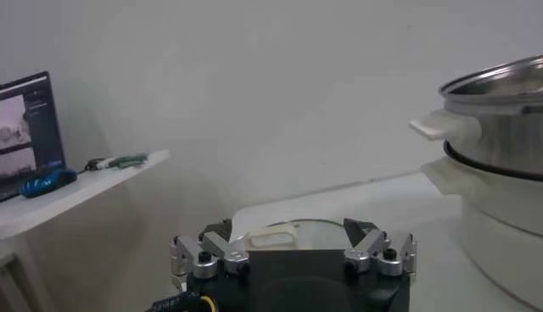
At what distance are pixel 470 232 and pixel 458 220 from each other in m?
0.135

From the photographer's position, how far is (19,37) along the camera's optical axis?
71.1 centimetres

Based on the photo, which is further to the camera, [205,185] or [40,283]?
[40,283]

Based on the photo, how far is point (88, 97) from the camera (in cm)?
72.9

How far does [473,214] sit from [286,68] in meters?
0.467

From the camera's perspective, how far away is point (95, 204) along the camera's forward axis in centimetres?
81.6

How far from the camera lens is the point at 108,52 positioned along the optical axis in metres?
0.688

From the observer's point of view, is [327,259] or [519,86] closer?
[327,259]

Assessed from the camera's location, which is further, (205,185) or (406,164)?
(205,185)

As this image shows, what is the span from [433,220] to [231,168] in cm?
46.4

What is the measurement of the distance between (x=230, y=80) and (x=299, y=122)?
0.632 ft

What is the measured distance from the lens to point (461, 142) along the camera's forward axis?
0.267 meters

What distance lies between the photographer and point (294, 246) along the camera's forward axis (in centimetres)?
42.4

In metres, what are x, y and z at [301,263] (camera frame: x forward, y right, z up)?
(0.161, 0.016, -0.060)

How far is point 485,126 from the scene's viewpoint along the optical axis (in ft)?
0.812

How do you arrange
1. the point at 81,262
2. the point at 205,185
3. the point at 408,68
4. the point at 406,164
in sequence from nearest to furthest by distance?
the point at 408,68
the point at 406,164
the point at 205,185
the point at 81,262

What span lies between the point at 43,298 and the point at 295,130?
1.042 m

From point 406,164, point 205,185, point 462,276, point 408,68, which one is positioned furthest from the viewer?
point 205,185

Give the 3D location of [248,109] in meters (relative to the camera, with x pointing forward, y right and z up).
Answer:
(0.674, -0.063, 0.118)

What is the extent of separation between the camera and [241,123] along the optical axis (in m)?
0.686

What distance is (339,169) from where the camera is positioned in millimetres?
680

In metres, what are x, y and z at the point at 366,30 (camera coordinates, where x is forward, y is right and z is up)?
(0.589, 0.197, 0.273)

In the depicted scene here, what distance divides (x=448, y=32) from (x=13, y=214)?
0.792 m
